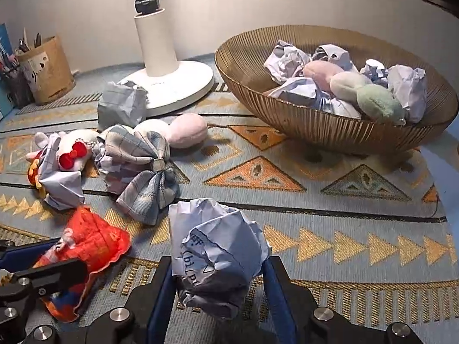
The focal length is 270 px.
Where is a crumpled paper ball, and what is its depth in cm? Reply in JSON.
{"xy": [214, 252], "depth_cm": 10.5}
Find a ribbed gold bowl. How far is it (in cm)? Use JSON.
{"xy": [322, 123], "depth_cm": 16.6}
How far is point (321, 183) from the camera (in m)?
0.215
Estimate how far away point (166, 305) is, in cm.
9.3
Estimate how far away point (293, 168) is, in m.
0.229
